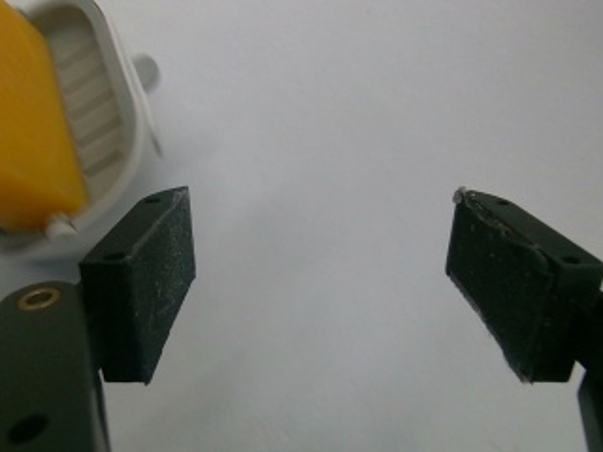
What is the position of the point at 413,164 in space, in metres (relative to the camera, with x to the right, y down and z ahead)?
(0.071, -0.039, 0.260)

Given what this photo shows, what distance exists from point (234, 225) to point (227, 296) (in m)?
0.04

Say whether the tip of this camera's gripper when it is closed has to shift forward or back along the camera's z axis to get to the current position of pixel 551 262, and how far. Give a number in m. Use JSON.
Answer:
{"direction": "back", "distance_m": 0.036}

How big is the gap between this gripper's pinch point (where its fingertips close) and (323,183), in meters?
0.13

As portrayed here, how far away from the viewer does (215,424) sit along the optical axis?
171 mm

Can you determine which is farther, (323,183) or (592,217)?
(592,217)

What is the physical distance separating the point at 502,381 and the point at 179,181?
196 millimetres

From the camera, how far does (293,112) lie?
261 millimetres

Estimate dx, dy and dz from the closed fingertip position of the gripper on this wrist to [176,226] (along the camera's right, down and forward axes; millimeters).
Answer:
(-38, -2, -14)

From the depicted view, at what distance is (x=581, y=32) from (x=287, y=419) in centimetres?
40.4

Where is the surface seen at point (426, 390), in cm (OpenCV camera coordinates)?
(5.9, 7.8, 19.4)

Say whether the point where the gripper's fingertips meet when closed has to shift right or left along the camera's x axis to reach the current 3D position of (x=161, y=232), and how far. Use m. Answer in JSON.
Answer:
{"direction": "left", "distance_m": 0.039}

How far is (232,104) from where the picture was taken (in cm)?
25.5

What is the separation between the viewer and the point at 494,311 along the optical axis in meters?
0.09

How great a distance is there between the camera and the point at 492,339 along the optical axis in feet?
0.70

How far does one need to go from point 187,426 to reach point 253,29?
0.26 meters

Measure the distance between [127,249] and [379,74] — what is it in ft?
0.86

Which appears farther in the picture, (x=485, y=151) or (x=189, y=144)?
(x=485, y=151)

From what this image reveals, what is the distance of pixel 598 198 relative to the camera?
27.7cm

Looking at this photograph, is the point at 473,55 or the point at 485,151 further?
the point at 473,55

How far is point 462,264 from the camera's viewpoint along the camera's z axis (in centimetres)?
10.4

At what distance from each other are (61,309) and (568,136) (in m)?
0.34

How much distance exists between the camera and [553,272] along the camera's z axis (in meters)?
0.07

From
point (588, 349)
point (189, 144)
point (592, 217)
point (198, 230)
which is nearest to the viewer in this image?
point (588, 349)

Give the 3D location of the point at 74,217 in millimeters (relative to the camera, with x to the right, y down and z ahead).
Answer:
(-86, -3, 153)

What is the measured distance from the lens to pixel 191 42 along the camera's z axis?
274 mm

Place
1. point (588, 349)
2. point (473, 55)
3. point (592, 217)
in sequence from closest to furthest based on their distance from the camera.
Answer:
point (588, 349) → point (592, 217) → point (473, 55)
